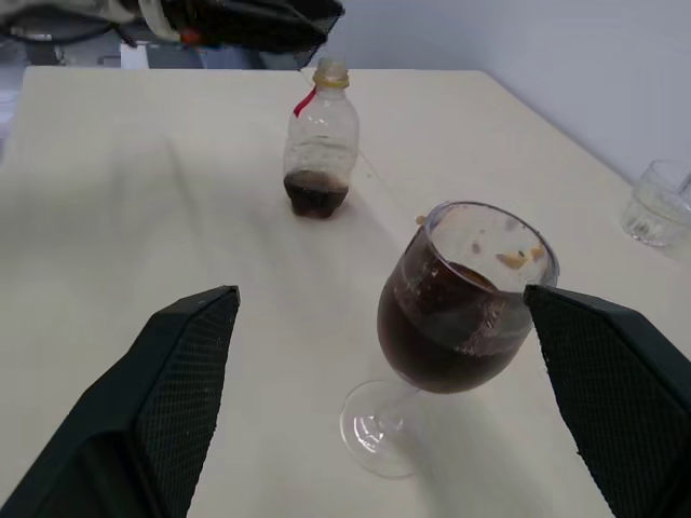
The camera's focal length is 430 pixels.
**Question:** Given the spot at pixel (x=387, y=476) and the spot at pixel (x=86, y=405), return the one farther from the camera.
[A] the spot at pixel (x=387, y=476) [B] the spot at pixel (x=86, y=405)
**Answer:** [A] the spot at pixel (x=387, y=476)

**Question:** I want to know how far the spot at pixel (x=411, y=208) is from the camera.
[A] 69 centimetres [B] 45 centimetres
**Answer:** [B] 45 centimetres

**Question:** Please report the distance between the lens and the spot at pixel (x=383, y=413).
[A] 49 centimetres [B] 17 centimetres [C] 10 centimetres [D] 29 centimetres
**Answer:** [D] 29 centimetres

**Question:** which is nearer, the spot at pixel (x=672, y=235) or the spot at pixel (x=409, y=427)
[A] the spot at pixel (x=409, y=427) [B] the spot at pixel (x=672, y=235)
**Answer:** [A] the spot at pixel (x=409, y=427)

